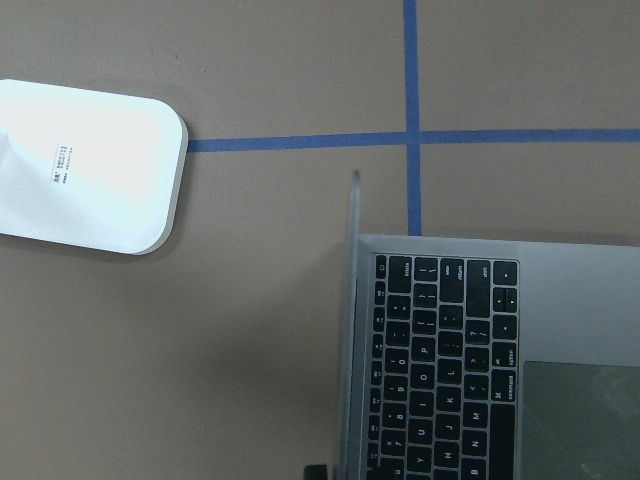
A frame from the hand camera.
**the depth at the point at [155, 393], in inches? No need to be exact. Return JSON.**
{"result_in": 14}

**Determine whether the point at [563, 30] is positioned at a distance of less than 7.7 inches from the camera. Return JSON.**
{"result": false}

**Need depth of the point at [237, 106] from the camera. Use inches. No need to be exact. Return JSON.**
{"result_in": 14}

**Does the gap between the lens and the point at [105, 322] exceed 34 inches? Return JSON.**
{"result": false}

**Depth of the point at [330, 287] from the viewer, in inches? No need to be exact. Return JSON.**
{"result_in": 14}

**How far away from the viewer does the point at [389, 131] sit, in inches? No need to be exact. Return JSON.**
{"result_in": 14}

